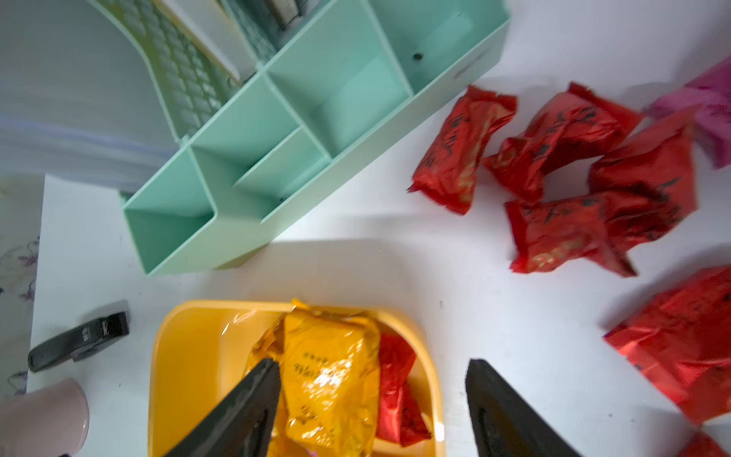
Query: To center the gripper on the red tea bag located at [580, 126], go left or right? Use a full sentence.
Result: With respect to the fingers, the red tea bag located at [580, 126] is located on the right.
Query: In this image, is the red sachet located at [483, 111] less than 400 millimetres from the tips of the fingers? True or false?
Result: True
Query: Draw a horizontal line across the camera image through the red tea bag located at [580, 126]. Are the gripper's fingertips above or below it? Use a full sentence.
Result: In the camera image, the gripper's fingertips are below the red tea bag located at [580, 126].
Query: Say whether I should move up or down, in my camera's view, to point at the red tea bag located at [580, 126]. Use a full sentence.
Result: From the wrist cam's viewpoint, getting the tool on the red tea bag located at [580, 126] means going up.
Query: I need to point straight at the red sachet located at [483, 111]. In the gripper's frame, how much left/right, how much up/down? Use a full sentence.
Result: The alignment correction needed for the red sachet located at [483, 111] in the gripper's own frame is 84 millimetres to the right and 75 millimetres up.
